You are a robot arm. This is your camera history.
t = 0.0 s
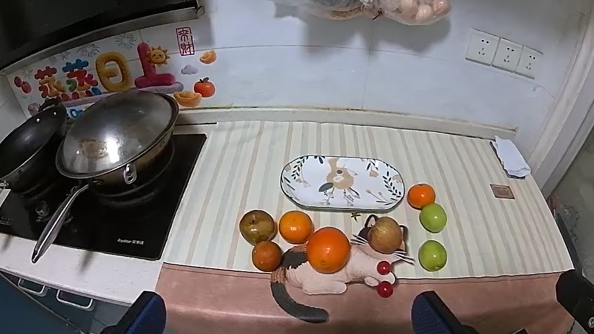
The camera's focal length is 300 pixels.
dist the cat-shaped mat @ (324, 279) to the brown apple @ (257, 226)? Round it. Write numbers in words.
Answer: Sixteen centimetres.
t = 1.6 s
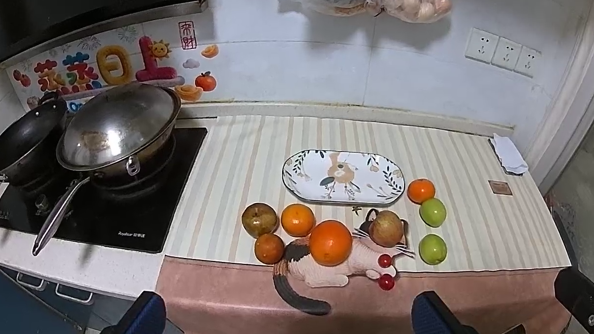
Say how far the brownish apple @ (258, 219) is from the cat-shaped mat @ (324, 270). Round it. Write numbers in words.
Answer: Fifteen centimetres.
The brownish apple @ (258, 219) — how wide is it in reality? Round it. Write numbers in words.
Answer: Seven centimetres.
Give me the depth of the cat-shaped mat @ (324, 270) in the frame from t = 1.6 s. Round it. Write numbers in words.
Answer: Fifty-four centimetres.
